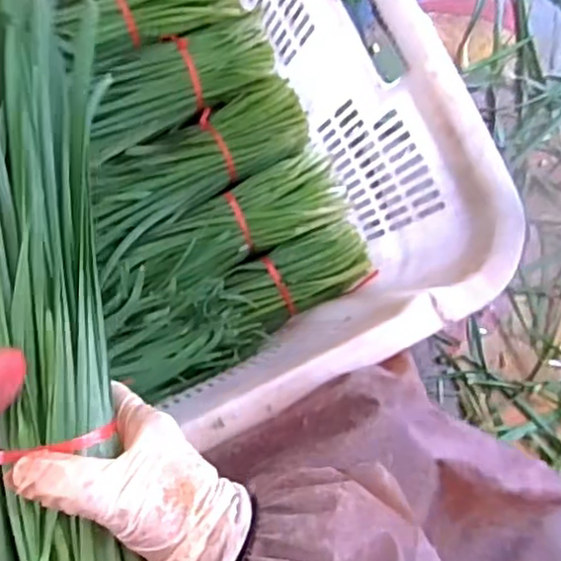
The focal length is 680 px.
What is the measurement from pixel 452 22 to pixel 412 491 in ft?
2.559

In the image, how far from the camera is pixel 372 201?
0.703 m

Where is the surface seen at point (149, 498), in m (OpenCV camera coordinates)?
(-0.061, 0.099, 0.299)

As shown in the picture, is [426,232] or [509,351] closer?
[426,232]

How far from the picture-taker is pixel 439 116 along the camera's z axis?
56.7 centimetres

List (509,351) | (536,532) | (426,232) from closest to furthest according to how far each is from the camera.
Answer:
1. (536,532)
2. (426,232)
3. (509,351)

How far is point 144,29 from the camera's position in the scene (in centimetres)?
68.0

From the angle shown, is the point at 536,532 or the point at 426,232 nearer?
the point at 536,532

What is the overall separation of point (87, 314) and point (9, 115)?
10.6 centimetres

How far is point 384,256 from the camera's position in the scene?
2.312 feet

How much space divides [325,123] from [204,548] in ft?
1.656

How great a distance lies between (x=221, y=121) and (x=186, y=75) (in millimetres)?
60

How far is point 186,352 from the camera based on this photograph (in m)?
0.603

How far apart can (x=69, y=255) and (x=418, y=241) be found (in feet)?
1.296

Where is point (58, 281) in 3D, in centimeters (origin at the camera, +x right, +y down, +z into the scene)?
(-11.0, 0.1, 31.9)

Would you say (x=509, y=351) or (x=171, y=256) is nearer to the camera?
(x=171, y=256)

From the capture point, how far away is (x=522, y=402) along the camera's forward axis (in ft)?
3.192

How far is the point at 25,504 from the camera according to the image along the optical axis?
0.972 feet

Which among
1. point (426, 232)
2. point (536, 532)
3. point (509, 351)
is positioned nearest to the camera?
point (536, 532)

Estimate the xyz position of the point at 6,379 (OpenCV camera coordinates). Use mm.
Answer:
(-126, 46, 291)

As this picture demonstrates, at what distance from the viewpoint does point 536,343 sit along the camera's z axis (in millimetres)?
994

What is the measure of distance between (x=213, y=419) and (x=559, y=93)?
82.8 cm

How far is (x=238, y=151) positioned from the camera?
2.289 ft
